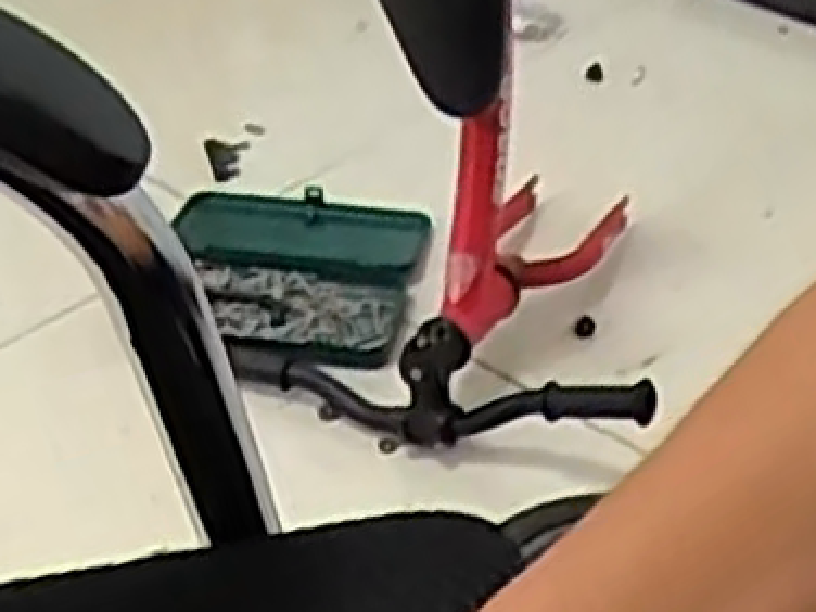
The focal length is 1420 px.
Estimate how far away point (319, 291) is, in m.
1.33
